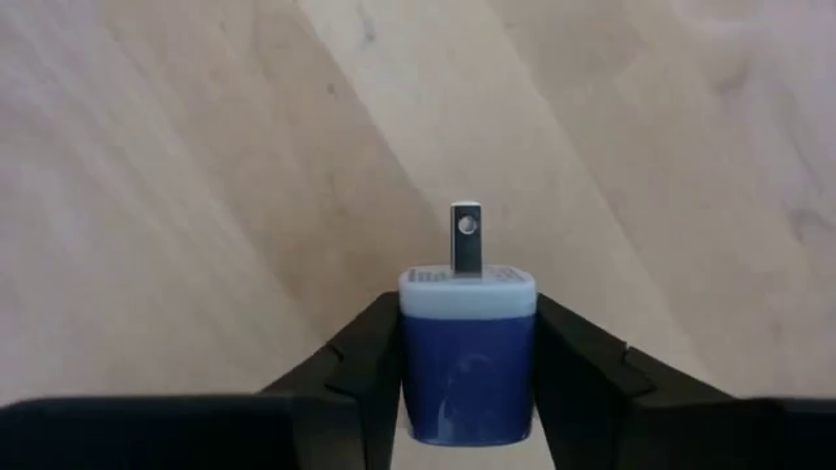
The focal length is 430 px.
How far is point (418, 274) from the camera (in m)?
0.095
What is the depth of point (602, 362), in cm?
6.8
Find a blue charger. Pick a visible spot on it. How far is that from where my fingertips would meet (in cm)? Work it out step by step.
Where the fingertips would meet: pixel (460, 309), depth ≈ 10.9 cm
Blue charger: pixel (468, 302), depth ≈ 8.5 cm
Forward = object depth − fingertip depth = 8.5 − 10.9 = -2.4 cm
Right of the fingertips ≈ -0.1 cm
Down from the fingertips ≈ -0.5 cm
Total distance = √(forward² + right² + down²) = √((-2.4)² + (-0.1)² + (-0.5)²) = 2.5 cm
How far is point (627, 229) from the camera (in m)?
0.129
